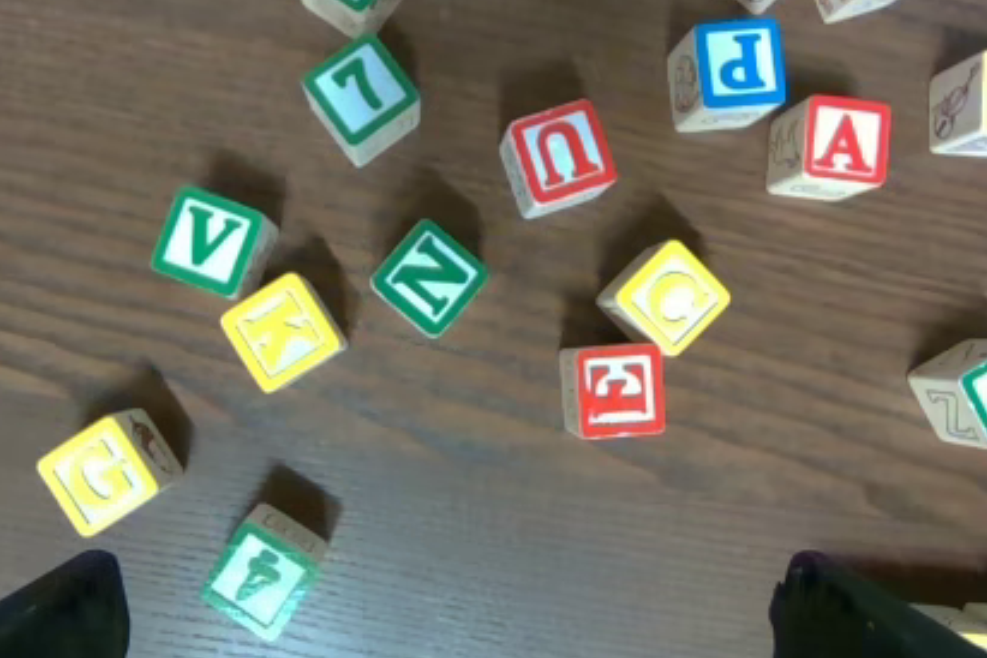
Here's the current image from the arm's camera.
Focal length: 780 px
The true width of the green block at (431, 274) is 3.0 centimeters.
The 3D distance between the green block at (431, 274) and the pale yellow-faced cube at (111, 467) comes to 12.2 centimeters.
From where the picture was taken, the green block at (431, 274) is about 26.0 centimeters away.
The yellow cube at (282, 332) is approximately 3.2 centimeters in width.
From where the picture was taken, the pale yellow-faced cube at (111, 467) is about 25.4 centimeters away.
